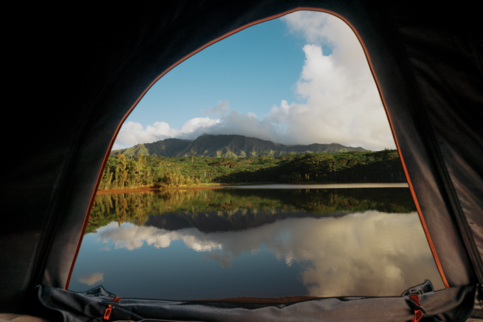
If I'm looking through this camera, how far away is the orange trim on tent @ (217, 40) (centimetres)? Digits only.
85.7
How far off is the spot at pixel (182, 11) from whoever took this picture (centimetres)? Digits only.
82.6
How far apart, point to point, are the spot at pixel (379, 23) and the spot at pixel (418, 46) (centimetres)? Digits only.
15.0
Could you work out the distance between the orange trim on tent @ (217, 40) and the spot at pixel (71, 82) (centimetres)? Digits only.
51.0
